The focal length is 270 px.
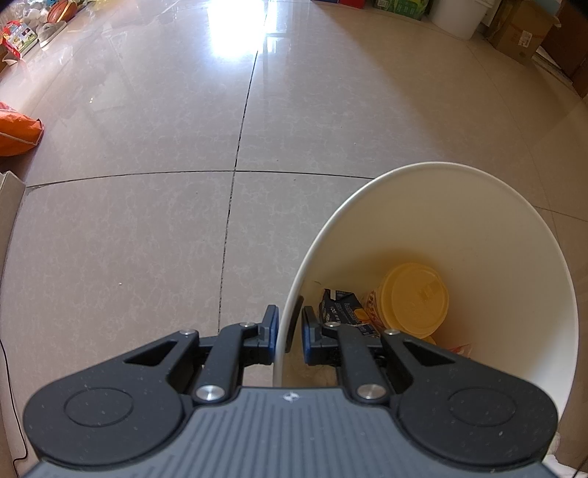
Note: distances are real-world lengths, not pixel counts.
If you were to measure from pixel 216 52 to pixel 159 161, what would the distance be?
364 mm

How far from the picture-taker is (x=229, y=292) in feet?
1.275

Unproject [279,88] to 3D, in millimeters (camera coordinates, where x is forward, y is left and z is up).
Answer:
(524, 36, 339)

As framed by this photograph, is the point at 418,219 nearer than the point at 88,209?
Yes

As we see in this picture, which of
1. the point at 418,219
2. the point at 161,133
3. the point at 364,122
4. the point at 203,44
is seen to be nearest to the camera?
the point at 418,219

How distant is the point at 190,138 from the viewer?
0.465 metres

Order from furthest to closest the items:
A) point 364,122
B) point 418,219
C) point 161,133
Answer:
point 364,122 → point 161,133 → point 418,219

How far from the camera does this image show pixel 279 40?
23.34 inches

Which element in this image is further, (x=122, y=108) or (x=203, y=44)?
(x=203, y=44)

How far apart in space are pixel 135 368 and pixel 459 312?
0.992 ft

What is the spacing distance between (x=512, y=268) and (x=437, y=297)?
91 millimetres

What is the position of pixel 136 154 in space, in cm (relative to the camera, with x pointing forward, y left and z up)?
(44.5, 30.7, 17.6)

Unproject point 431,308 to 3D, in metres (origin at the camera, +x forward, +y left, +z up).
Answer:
(0.260, -0.141, -0.064)

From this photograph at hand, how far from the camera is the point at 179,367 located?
7.4cm

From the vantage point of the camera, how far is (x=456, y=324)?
0.263m

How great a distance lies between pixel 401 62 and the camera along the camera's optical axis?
2.014 feet

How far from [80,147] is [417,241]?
2.168ft

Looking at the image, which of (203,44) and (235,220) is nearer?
(235,220)

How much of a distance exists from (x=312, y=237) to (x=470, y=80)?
777 millimetres

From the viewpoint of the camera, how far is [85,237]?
38.7 cm

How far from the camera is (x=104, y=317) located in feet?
1.156

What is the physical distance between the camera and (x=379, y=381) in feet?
0.216
